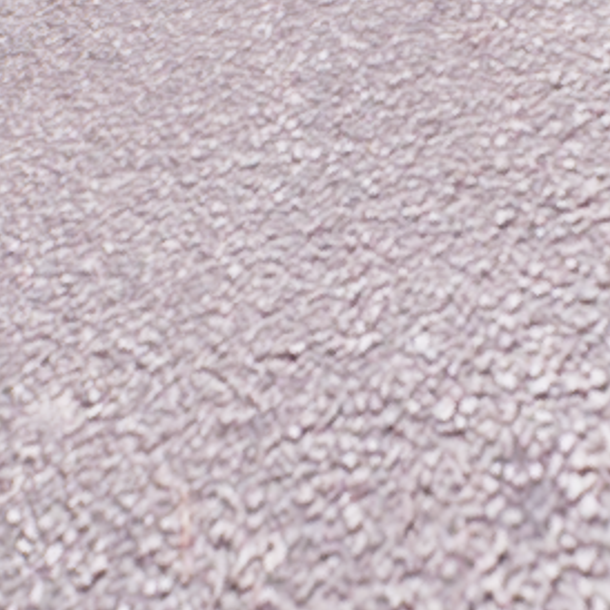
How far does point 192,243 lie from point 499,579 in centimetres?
39

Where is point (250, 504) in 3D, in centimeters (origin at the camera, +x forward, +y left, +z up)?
(53, 3, -14)

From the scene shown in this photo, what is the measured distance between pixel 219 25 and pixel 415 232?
394 millimetres

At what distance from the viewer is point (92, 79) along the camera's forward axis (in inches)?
32.9

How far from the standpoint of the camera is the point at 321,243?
0.63 m

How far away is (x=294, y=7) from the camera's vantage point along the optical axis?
0.80m

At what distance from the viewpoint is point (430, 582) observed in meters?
0.47

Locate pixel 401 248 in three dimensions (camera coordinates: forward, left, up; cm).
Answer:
(60, -9, 5)

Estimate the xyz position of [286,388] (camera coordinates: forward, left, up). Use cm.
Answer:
(57, 1, -6)

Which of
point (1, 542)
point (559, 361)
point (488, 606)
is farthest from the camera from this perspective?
point (1, 542)

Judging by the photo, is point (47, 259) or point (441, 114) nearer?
point (441, 114)

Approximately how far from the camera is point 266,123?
72cm

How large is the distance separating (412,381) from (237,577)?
18 cm

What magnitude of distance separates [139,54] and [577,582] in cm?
71

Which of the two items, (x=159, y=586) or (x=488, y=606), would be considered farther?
(x=159, y=586)

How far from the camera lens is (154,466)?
57cm

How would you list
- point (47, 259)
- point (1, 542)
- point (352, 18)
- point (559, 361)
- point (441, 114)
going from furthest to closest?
point (352, 18) → point (47, 259) → point (441, 114) → point (1, 542) → point (559, 361)

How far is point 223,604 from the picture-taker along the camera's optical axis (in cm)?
51

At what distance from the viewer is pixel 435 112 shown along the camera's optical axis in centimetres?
66

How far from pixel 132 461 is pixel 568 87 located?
494mm

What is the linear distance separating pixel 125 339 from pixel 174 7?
0.45 m

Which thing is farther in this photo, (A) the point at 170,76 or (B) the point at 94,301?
(A) the point at 170,76

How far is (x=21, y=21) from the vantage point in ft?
3.08
